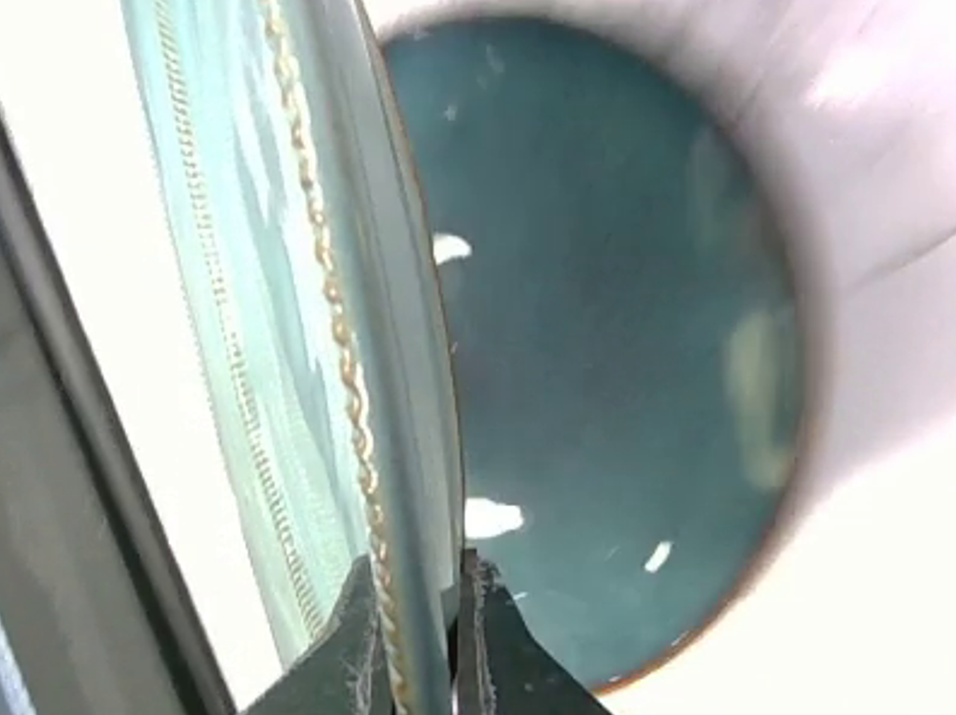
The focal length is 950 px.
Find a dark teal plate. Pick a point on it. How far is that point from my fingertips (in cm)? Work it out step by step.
Where the fingertips would meet: at (431, 581), depth ≈ 14.9 cm
Dark teal plate: at (610, 253), depth ≈ 27.3 cm
Ahead = object depth − fingertip depth = 27.3 − 14.9 = 12.4 cm
Right of the fingertips ≈ 5.0 cm
Down from the fingertips ≈ -7.8 cm
Straight-line distance = √(ahead² + right² + down²) = √(12.4² + 5.0² + (-7.8)²) = 15.5 cm
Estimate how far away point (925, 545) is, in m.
0.246
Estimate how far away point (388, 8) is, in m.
0.317
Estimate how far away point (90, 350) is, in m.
0.439
